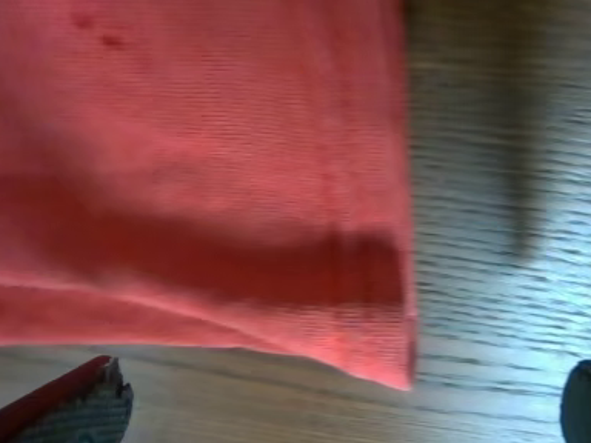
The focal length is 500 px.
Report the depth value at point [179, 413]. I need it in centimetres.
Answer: 16.1 cm.
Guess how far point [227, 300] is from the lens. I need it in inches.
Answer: 4.6 in.
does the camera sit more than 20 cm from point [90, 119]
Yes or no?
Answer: No.
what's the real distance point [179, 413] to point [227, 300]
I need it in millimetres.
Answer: 63 mm.
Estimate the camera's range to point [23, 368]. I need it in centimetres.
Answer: 16.6 cm.
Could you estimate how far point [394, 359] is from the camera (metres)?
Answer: 0.119 m.
